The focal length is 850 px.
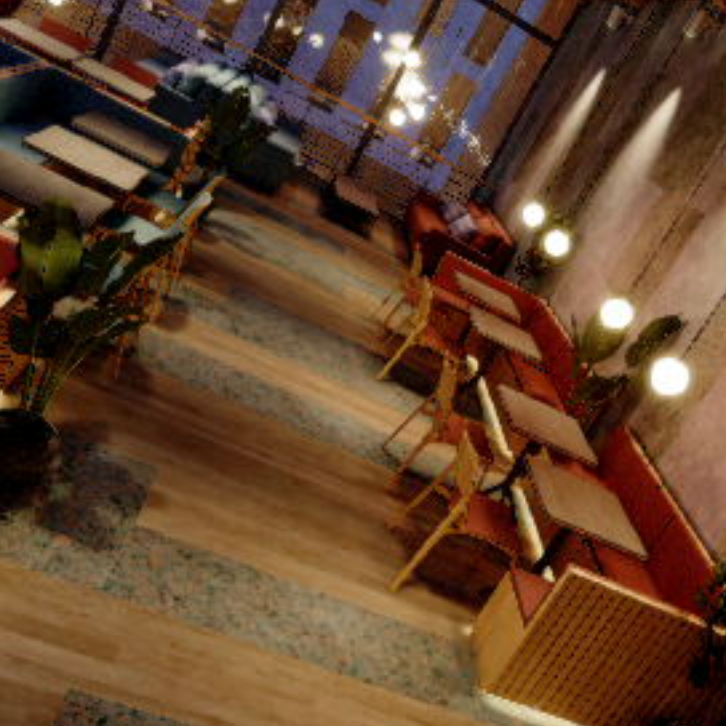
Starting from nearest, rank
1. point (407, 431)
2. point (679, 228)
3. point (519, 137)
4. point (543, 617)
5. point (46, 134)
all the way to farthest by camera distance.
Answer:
point (543, 617)
point (46, 134)
point (407, 431)
point (679, 228)
point (519, 137)

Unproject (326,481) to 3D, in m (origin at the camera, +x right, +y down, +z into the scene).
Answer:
(-0.18, 0.70, 5.14)

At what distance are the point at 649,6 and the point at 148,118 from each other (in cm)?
625

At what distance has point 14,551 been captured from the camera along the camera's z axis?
11.7ft

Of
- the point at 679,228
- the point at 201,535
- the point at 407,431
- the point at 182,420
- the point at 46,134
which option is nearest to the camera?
the point at 201,535

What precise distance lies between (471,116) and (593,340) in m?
25.5

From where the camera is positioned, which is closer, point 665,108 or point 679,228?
point 679,228

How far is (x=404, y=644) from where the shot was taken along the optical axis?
162 inches

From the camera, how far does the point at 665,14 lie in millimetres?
9272

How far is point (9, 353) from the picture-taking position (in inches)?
162

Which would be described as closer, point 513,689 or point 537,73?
point 513,689

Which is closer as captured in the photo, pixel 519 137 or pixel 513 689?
pixel 513 689

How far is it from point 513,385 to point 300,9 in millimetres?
31549

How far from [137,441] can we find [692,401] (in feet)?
11.6

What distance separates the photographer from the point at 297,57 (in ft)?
96.0

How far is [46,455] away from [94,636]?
830 millimetres

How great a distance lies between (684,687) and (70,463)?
10.3ft

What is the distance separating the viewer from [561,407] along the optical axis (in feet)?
23.4

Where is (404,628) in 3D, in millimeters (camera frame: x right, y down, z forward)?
(232, 1308, 4230)

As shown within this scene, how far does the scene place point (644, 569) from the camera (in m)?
5.05

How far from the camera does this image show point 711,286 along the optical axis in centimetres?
597

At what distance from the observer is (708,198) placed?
258 inches

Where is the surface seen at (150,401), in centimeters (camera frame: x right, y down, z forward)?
(-115, 22, 501)
